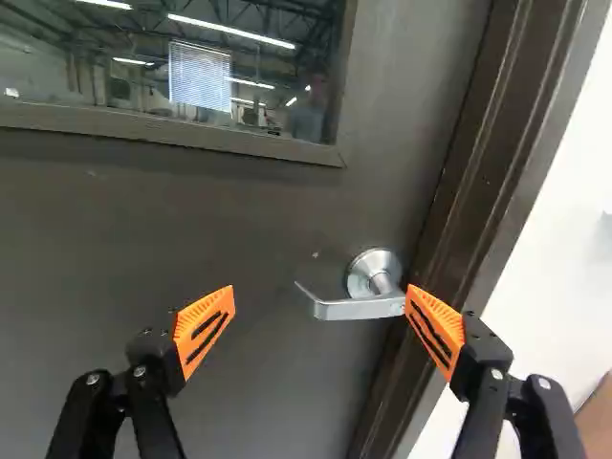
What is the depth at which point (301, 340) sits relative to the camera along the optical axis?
347 mm

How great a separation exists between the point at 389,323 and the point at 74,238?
1.383 ft

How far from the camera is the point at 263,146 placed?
22.7 centimetres

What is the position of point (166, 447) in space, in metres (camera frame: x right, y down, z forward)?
(-0.051, 0.072, 0.077)

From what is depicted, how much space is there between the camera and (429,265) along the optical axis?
0.311 metres

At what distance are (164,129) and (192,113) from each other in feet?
0.098

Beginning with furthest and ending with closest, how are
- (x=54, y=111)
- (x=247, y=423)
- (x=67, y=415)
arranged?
(x=247, y=423), (x=54, y=111), (x=67, y=415)

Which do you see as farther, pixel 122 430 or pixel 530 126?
pixel 122 430

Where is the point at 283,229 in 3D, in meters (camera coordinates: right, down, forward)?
(-0.036, -0.012, 0.274)

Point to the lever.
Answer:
[359,308]

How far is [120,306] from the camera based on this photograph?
0.257 m

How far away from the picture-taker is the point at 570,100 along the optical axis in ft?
0.661

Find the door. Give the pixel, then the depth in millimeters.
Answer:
(221, 230), 255 millimeters

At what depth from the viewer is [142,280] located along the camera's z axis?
0.253m

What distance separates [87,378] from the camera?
10.0 centimetres

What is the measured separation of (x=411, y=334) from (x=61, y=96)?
1.563 feet

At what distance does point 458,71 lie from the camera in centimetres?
25.1

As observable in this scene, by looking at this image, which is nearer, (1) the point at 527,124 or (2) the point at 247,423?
(1) the point at 527,124

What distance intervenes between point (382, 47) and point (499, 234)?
229 mm
